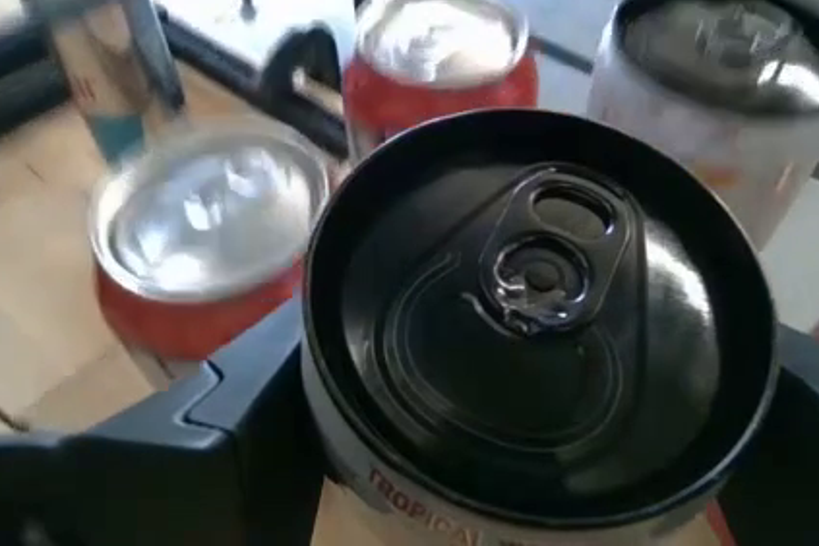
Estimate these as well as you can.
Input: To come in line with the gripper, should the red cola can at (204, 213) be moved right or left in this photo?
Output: right
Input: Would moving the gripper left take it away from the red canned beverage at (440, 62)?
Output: No
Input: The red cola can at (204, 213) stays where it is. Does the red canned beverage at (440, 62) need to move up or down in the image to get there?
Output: down
